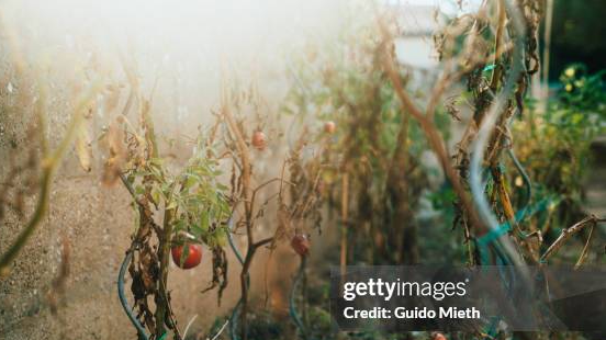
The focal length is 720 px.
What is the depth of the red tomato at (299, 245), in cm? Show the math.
Endpoints: (300, 234), (300, 256)
Actual size ≈ 7.7 cm
Size in the image = 256 − 234 = 22 px
Distance from the camera = focal length × actual size / size in the image = 720 × 7.7 / 22 = 252.0 cm
